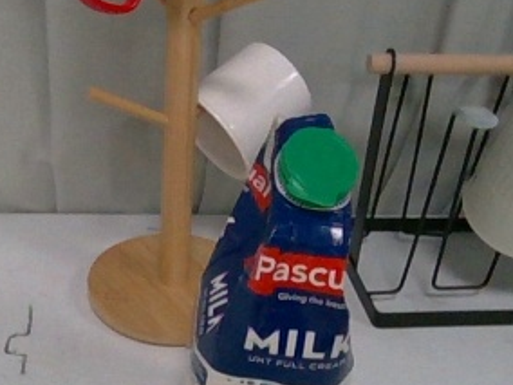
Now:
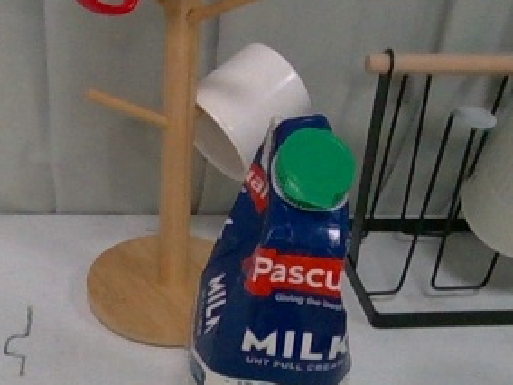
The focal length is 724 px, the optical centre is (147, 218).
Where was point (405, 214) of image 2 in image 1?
[406, 213]
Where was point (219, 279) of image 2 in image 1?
[221, 278]
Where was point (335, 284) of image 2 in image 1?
[337, 283]
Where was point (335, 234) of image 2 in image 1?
[338, 233]
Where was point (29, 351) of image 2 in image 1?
[30, 350]
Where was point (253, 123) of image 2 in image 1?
[255, 122]
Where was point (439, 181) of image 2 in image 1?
[441, 181]
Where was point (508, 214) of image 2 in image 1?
[509, 214]
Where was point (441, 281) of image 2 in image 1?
[442, 280]
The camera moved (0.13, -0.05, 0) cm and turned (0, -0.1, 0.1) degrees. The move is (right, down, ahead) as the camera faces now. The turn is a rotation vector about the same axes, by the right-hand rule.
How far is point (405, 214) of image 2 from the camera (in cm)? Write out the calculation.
In image 1: (406, 213)
Lens distortion: small
Without the rotation = (406, 213) rotated by (0, 0.1, -0.1) degrees = (407, 213)
Disparity in x = 407 − 405 = 2 px, too small to triangulate
Estimated depth ≈ 59.5 cm
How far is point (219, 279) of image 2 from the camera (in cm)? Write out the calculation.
In image 1: (221, 278)
Lens distortion: small
Without the rotation = (221, 278) rotated by (0, 0.1, -0.1) degrees = (222, 278)
Disparity in x = 222 − 219 = 3 px, too small to triangulate
Estimated depth ≈ 33.2 cm
